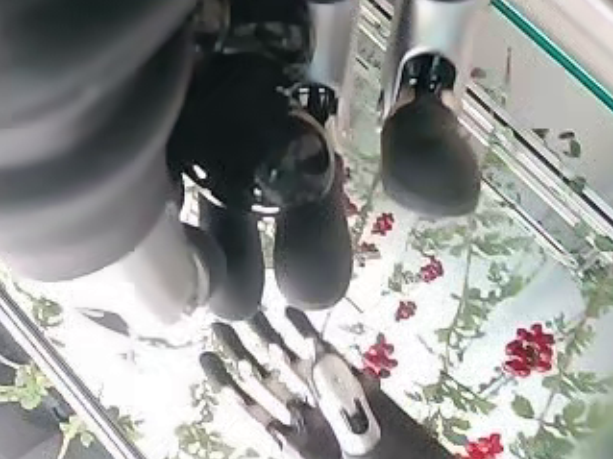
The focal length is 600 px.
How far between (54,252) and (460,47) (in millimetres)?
103

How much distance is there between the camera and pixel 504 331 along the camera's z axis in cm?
113.2

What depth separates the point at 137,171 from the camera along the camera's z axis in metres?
0.071

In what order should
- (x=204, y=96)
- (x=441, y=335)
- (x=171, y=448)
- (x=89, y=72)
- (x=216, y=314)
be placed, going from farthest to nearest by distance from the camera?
(x=441, y=335), (x=171, y=448), (x=216, y=314), (x=204, y=96), (x=89, y=72)

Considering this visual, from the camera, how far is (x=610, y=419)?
3.632 ft

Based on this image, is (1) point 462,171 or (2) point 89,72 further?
(1) point 462,171

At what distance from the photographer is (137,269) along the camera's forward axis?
3.59 inches

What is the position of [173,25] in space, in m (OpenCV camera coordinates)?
(-0.014, -0.022, 0.065)

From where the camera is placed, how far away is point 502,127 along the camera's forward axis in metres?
1.165

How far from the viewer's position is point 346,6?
13.6 centimetres

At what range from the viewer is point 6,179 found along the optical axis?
62 mm

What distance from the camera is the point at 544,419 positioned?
3.658 ft

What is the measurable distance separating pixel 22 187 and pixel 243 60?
6.7 cm

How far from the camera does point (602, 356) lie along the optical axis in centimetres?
111.6

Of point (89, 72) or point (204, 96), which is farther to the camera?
point (204, 96)

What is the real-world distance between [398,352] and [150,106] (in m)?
1.104

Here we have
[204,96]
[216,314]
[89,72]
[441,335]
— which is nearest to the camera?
[89,72]

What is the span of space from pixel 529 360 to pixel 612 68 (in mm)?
517

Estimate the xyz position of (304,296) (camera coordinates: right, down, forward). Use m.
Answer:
(-0.001, 0.015, 0.136)

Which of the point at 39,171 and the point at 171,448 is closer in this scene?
the point at 39,171

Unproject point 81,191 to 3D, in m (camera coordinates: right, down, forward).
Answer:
(-0.026, -0.004, 0.067)

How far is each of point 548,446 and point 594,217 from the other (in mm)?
404
